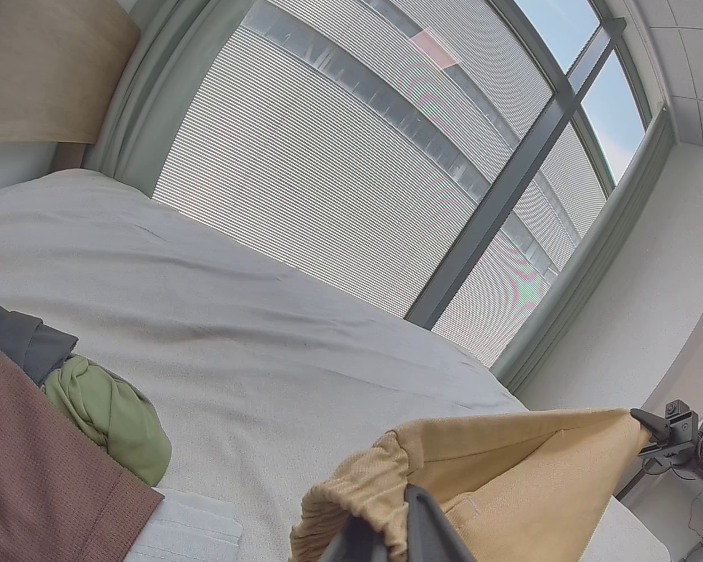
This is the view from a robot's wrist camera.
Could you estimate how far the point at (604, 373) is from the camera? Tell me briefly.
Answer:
Along the camera's viewing axis, the point at (604, 373) is 4.7 feet out.
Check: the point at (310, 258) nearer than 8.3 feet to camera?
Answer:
Yes.
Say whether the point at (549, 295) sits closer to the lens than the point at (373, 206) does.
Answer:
No.
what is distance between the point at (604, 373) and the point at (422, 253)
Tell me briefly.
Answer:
The real-world distance between the point at (604, 373) and the point at (422, 253) is approximately 4.9 feet.
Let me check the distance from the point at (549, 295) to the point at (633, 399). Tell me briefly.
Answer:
The distance from the point at (549, 295) to the point at (633, 399) is 3.0 feet.
